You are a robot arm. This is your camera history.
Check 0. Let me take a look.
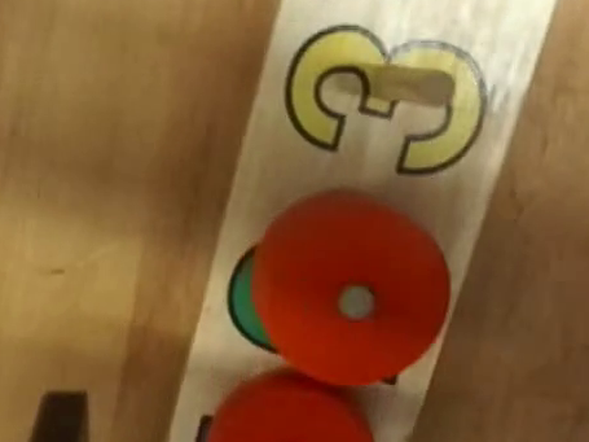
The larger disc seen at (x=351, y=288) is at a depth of 186 mm.
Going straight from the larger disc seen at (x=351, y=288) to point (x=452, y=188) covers 37 mm.
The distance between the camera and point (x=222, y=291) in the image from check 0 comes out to 210 mm.
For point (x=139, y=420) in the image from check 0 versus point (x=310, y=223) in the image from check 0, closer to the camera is point (x=310, y=223) in the image from check 0.
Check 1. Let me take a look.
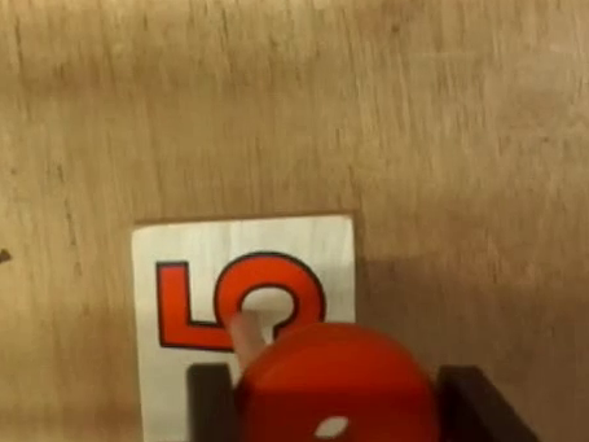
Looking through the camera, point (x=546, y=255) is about 247 mm away.
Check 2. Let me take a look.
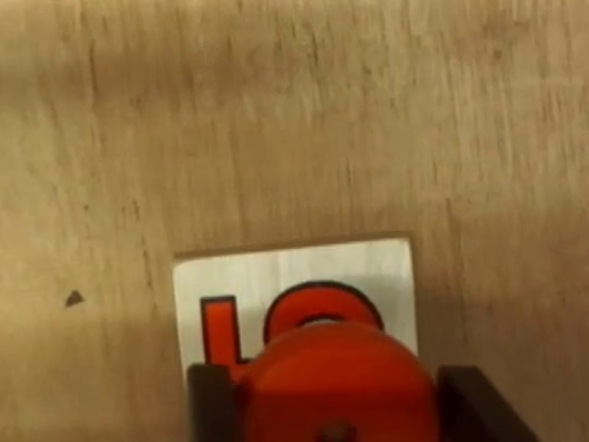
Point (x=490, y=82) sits 224 mm from the camera.
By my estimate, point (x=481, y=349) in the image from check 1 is 248 mm from the camera.
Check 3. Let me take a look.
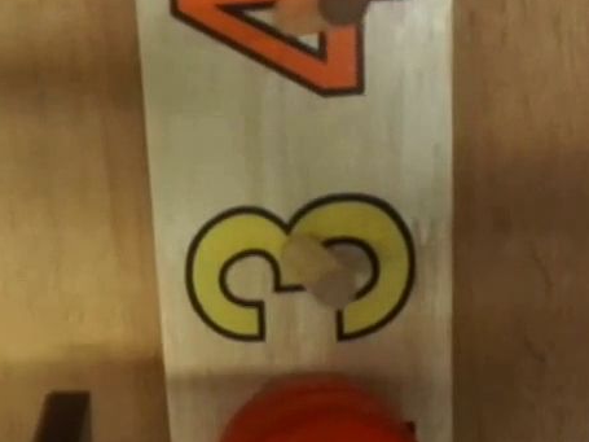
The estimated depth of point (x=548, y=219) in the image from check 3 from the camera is 190 mm.
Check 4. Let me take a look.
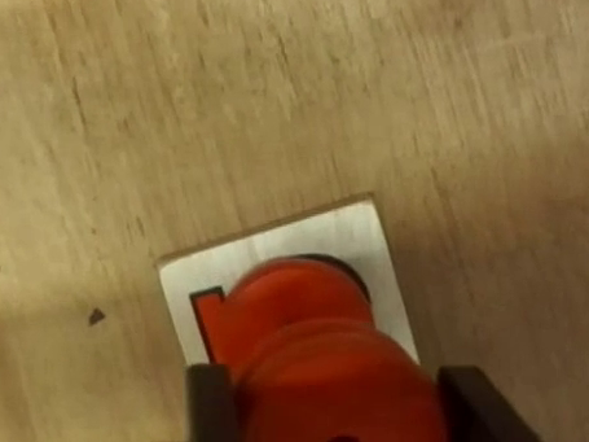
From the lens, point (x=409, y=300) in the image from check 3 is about 186 mm away.
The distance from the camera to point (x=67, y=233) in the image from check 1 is 235 mm.
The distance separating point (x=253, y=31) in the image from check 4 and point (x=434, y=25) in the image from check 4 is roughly 42 mm.
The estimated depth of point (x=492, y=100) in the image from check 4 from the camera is 234 mm.
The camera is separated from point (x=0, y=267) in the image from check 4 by 231 mm.
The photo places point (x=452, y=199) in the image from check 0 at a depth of 209 mm.
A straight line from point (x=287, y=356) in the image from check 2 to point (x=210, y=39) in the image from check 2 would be 87 mm long.
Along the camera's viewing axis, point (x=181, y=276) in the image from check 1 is 237 mm out.
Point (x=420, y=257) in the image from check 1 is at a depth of 244 mm.
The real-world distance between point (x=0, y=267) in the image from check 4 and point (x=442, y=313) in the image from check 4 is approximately 111 mm.
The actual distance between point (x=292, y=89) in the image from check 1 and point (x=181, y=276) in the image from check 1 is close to 53 mm.
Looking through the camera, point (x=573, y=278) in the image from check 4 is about 242 mm away.
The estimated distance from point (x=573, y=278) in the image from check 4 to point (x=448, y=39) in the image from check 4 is 66 mm.
